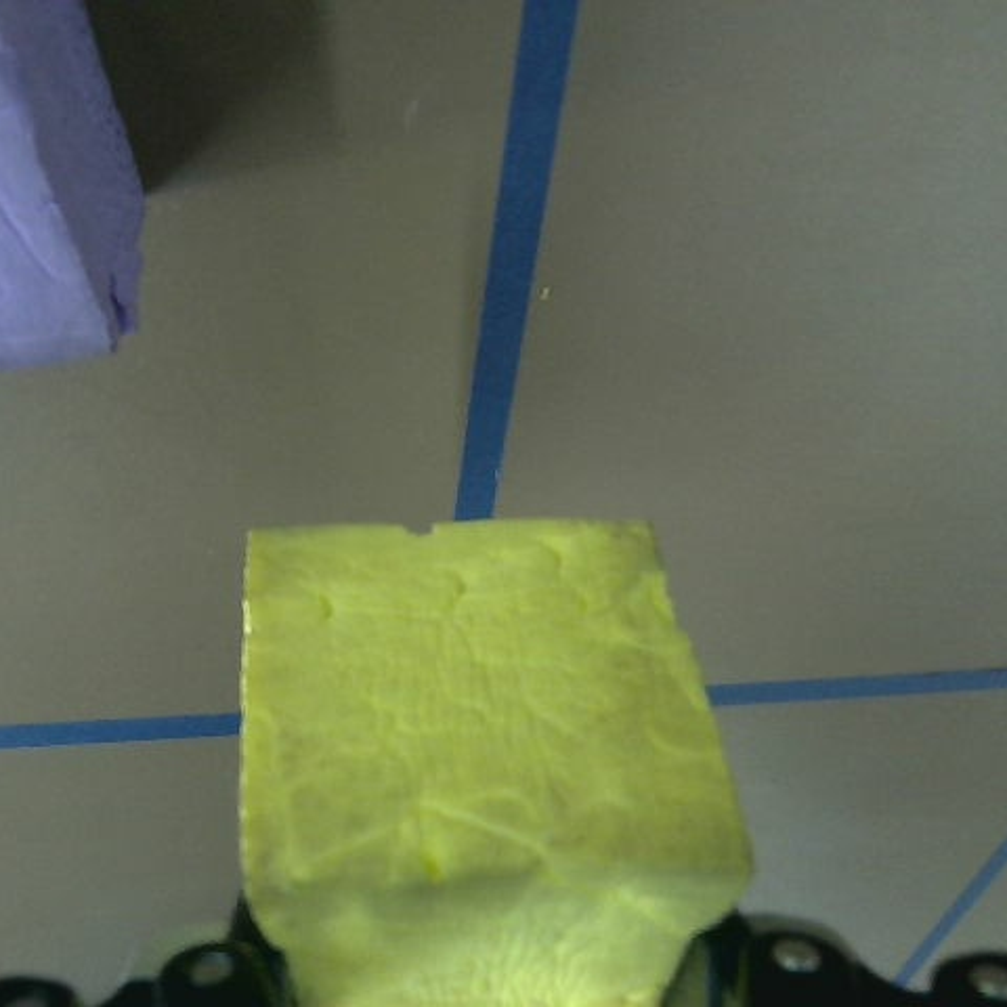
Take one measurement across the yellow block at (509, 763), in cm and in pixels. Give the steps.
Real size ~ 5.6 cm
Edge pixels: (242, 763), (726, 763)
Size in the image = 726 - 242 = 484 px
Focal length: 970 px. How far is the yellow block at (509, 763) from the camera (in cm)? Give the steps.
Depth = focal length * real size / size in the image = 970 * 5.6 / 484 = 11.2 cm
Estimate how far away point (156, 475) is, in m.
0.225
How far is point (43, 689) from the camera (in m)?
0.266
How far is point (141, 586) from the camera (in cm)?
24.7
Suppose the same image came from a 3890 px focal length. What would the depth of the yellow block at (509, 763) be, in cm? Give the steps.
Depth = focal length * real size / size in the image = 3890 * 5.6 / 484 = 45.0 cm
